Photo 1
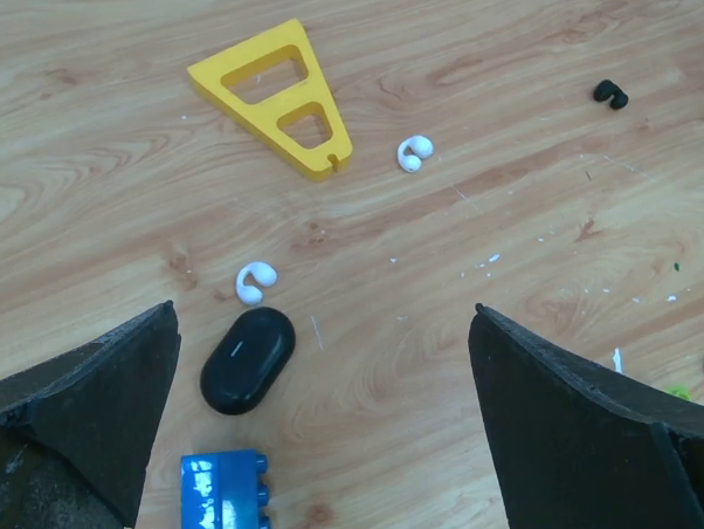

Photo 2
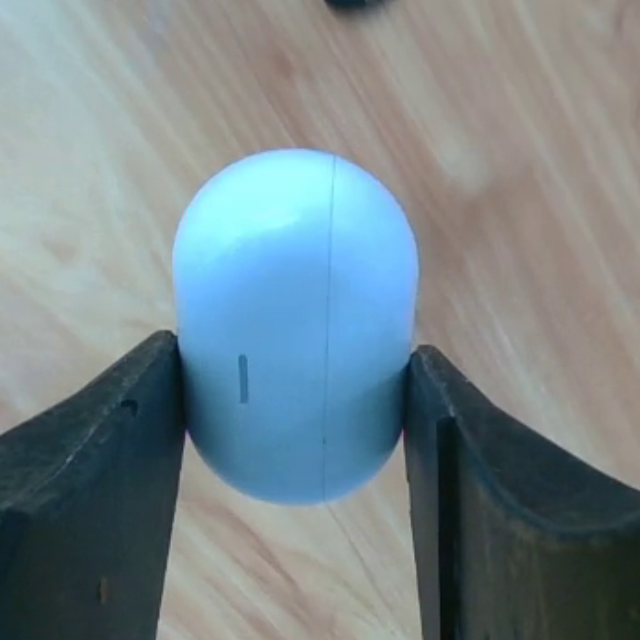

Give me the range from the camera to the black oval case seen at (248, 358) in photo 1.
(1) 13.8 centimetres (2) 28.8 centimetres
2
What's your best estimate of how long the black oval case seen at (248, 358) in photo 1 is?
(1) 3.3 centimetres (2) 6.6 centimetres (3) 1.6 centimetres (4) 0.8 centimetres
2
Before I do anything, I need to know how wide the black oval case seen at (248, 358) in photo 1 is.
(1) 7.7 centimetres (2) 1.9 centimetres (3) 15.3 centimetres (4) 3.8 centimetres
4
